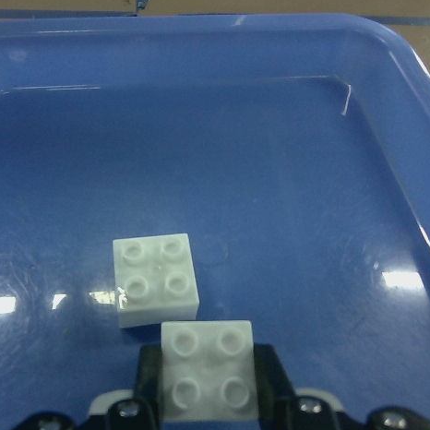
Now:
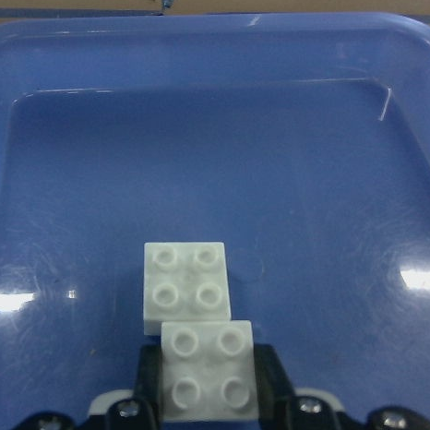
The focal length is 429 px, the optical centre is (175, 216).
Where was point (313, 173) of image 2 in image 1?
[276, 164]
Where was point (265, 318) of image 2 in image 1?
[228, 299]
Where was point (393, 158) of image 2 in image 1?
[352, 150]
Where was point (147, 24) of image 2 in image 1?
[118, 24]
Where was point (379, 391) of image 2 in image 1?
[332, 364]
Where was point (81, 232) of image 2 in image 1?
[56, 221]
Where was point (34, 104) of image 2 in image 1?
[11, 101]
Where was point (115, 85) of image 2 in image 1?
[90, 82]
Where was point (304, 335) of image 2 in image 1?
[263, 314]
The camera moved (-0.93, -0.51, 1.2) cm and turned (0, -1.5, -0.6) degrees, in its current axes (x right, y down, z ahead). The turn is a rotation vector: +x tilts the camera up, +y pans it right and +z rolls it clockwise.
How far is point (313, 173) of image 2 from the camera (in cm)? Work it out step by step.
In image 1: (276, 164)
Lens distortion: small
Corrected for the turn = (276, 164) rotated by (0, 1.5, 0.6) degrees = (288, 165)
Disparity in x = 288 - 313 = -25 px
Pixels from centre = 288 - 175 = 113 px
Depth = (focal length * move right - pixels from centre * move ahead) / disparity = (429 * (-0.93) - 113 * 1.2) / (-25) = (-398.97 - 135.6) / (-25) = -534.57 / (-25) = 21.4 cm
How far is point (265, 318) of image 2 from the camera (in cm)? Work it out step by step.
In image 1: (228, 299)
Lens distortion: small
Corrected for the turn = (228, 299) rotated by (0, 1.5, 0.6) degrees = (239, 300)
Disparity in x = 239 - 265 = -26 px
Pixels from centre = 239 - 175 = 64 px
Depth = (focal length * move right - pixels from centre * move ahead) / disparity = (429 * (-0.93) - 64 * 1.2) / (-26) = (-398.97 - 76.8) / (-26) = -475.77 / (-26) = 18.3 cm
